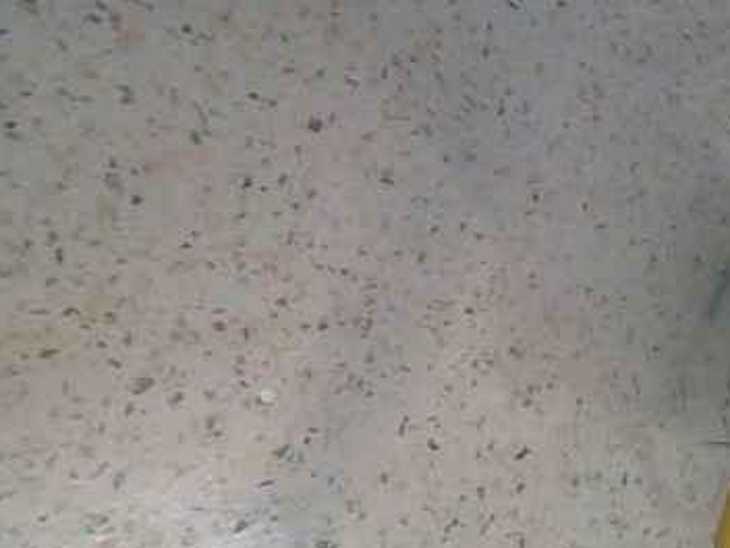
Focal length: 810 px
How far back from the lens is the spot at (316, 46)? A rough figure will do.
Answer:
0.19 m
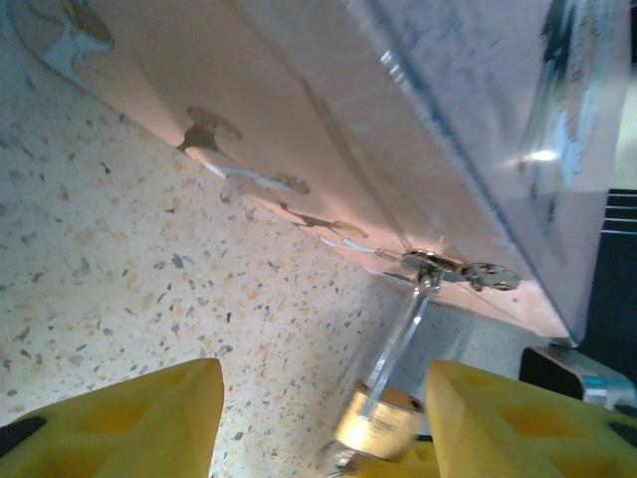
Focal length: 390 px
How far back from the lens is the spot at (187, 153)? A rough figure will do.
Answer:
0.12 m
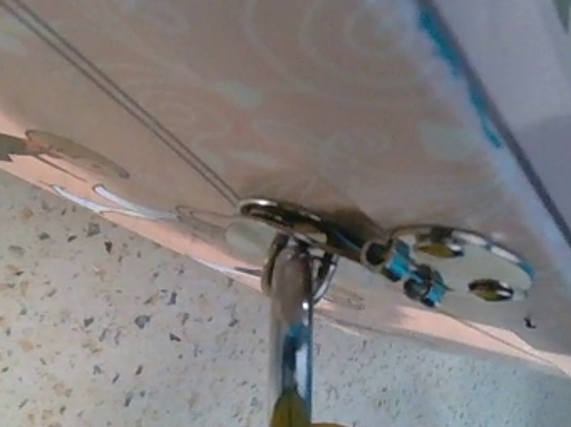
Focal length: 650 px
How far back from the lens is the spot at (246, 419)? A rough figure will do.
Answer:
0.19 m
